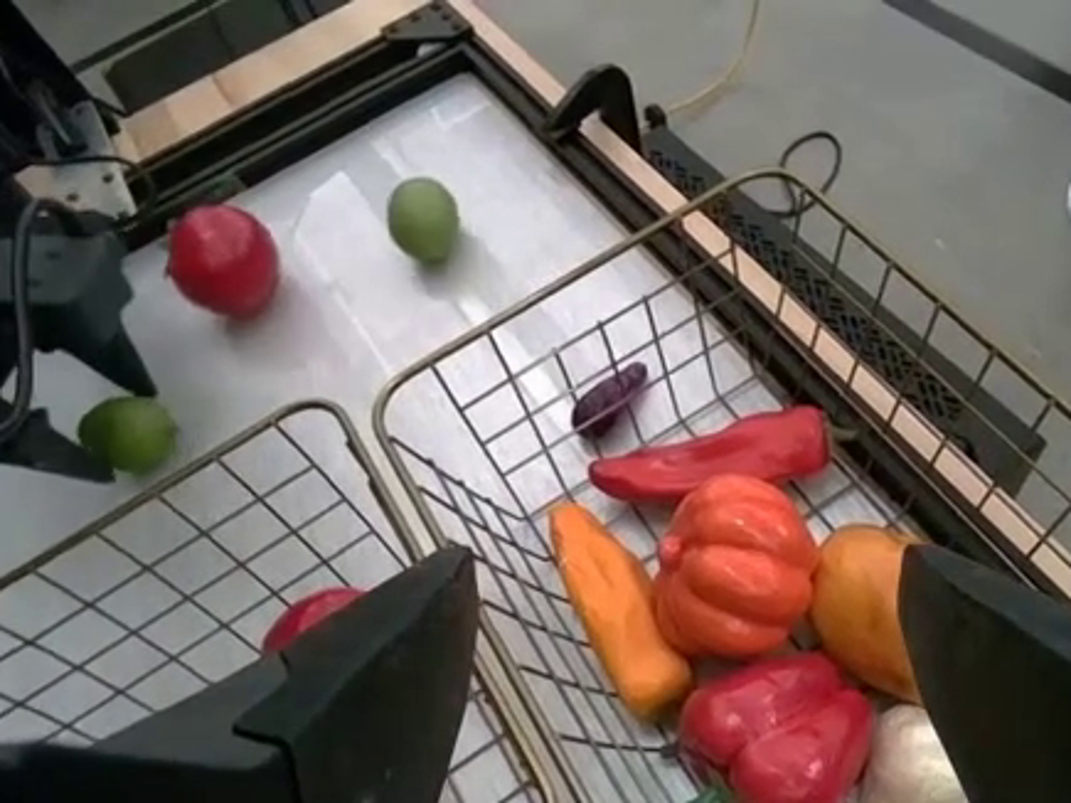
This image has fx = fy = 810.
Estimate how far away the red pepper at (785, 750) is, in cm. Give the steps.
Actual size ≈ 7.0 cm
Endpoints: (688, 702), (854, 784)
Apparent size = √((854 − 688)² + (784 − 702)²) = 185 px
Distance = focal length × actual size / apparent size = 810 × 7.0 / 185 = 30.6 cm
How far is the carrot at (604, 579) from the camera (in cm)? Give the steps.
Actual size ≈ 11.3 cm
Endpoints: (569, 503), (664, 706)
Apparent size = √((664 − 569)² + (706 − 503)²) = 224 px
Distance = focal length × actual size / apparent size = 810 × 11.3 / 224 = 40.9 cm
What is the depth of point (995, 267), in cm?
153.3
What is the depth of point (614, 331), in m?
0.503
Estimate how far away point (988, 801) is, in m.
0.089
